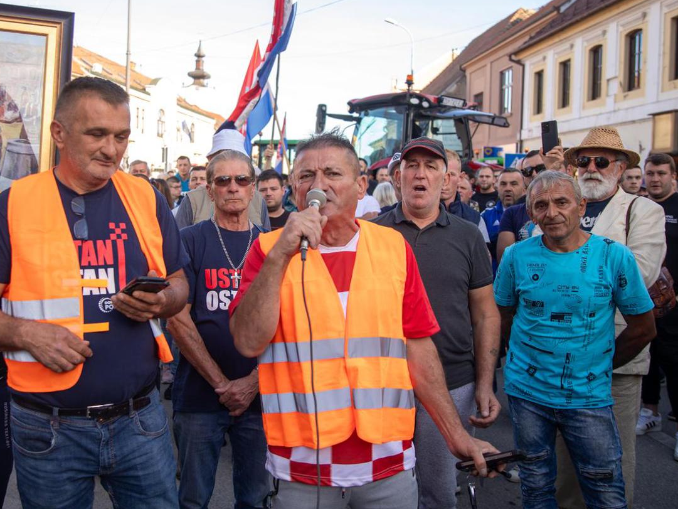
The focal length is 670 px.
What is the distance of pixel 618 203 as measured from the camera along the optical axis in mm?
4241

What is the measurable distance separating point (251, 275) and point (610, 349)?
2077mm

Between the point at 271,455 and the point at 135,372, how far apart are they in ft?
1.93

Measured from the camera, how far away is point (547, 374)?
3572mm

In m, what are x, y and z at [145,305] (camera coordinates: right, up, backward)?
(-0.67, -0.18, -2.28)

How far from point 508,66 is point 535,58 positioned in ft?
12.0

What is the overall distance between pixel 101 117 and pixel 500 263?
8.08 ft

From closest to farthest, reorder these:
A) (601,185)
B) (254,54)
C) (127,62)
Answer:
(601,185)
(254,54)
(127,62)

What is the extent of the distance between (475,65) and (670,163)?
35.2 meters

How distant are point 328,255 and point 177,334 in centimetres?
92

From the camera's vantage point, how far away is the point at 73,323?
2.25m

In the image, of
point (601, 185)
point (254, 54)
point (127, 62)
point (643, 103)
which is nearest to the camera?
point (601, 185)

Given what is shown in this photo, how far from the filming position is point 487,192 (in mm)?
9622

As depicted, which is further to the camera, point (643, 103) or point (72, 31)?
point (643, 103)

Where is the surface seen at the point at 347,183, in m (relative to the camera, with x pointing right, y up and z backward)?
(0.03, 0.27, -2.55)

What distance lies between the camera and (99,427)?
2.29 meters

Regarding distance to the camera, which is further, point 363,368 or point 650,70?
point 650,70

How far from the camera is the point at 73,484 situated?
2330 millimetres

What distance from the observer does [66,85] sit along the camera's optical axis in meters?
2.36

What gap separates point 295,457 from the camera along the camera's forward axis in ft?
8.04

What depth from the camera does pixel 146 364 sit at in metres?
2.41

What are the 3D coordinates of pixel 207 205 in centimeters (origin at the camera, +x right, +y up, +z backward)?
(-119, 44, -597)

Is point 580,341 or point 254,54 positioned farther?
point 254,54
